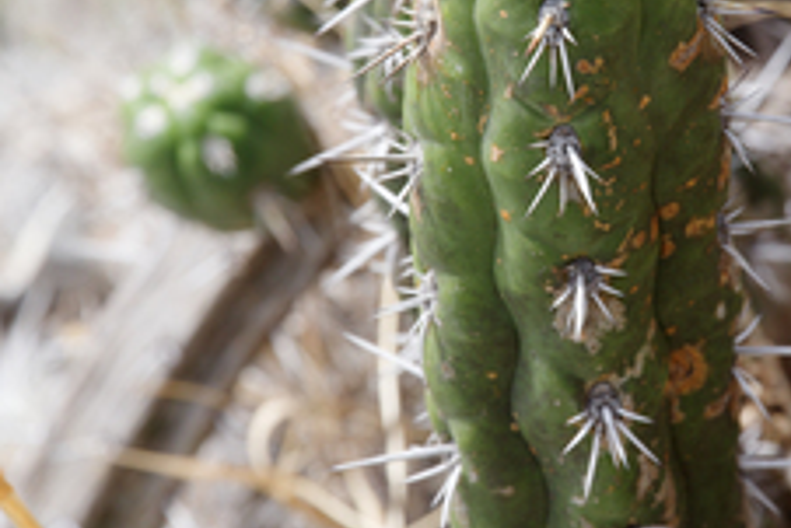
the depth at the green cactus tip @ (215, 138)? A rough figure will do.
About 0.49m

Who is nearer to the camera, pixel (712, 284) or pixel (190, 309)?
Pixel (712, 284)

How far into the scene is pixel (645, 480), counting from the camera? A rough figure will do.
About 0.29m

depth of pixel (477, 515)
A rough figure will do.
About 0.29m

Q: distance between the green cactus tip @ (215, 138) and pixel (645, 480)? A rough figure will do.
About 0.23m

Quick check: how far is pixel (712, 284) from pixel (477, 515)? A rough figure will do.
About 0.05m

